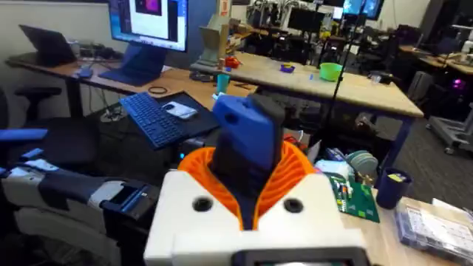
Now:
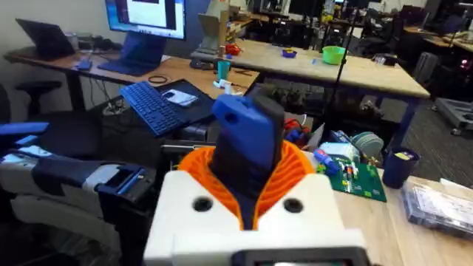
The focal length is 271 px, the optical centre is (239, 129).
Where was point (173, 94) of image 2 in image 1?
[173, 107]
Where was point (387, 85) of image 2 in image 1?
[382, 103]
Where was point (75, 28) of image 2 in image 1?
[78, 36]
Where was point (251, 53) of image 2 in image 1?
[250, 66]
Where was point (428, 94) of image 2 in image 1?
[422, 113]
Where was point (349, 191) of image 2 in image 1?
[343, 210]
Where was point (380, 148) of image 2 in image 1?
[374, 166]
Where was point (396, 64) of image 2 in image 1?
[391, 82]
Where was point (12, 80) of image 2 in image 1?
[12, 85]
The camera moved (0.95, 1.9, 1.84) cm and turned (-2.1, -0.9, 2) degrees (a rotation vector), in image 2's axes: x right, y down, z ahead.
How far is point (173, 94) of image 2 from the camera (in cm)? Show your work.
Same point in image 1: (173, 107)
Lens distortion: small
With the camera's turn undone = (173, 107) rotated by (2.1, 0.9, -2) degrees = (176, 99)
Shift in y = 99 - 94 = 5 px, too small to triangulate
Depth ≈ 116.4 cm
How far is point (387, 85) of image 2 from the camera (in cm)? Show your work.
Same point in image 1: (382, 103)
Lens distortion: small
With the camera's turn undone = (382, 103) rotated by (2.1, 0.9, -2) degrees = (387, 88)
Shift in y = 88 - 85 = 3 px, too small to triangulate
Depth ≈ 210.4 cm
